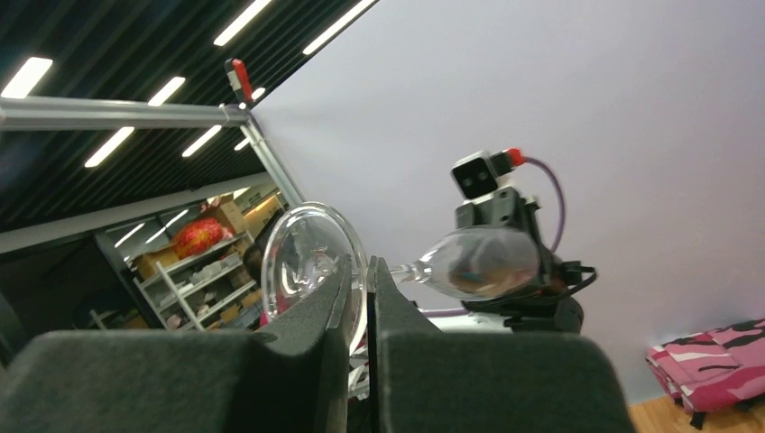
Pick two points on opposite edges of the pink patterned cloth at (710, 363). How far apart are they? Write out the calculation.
True size ≈ 13.1 cm
Edge pixels: (703, 332), (721, 407)
Apparent size = √((721 - 703)² + (407 - 332)²) = 77 px
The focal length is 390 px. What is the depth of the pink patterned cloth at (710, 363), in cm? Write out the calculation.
Distance from the camera = focal length · true size / apparent size = 390 · 13.1 / 77 = 66.4 cm
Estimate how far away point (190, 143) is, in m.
3.93
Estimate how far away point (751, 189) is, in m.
0.65
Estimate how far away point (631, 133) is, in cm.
68.3
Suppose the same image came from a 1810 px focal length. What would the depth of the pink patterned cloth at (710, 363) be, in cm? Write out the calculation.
Distance from the camera = focal length · true size / apparent size = 1810 · 13.1 / 77 = 307.9 cm
